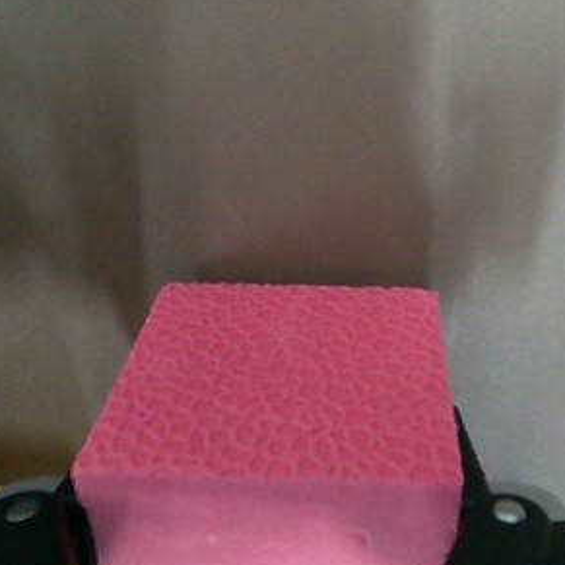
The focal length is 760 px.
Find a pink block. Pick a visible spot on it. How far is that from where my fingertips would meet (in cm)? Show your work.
Where the fingertips would meet: at (289, 467), depth ~ 16.4 cm
Pink block: at (266, 474), depth ~ 10.9 cm
Forward = object depth - fingertip depth = 10.9 - 16.4 = -5.5 cm
Right of the fingertips ~ 0.0 cm
Down from the fingertips ~ -2.0 cm
Distance = sqrt(forward**2 + right**2 + down**2) = sqrt((-5.5)**2 + 0.0**2 + (-2.0)**2) = 5.9 cm
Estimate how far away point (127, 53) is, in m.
0.152
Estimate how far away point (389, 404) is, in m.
0.123
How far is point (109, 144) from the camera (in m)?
0.159
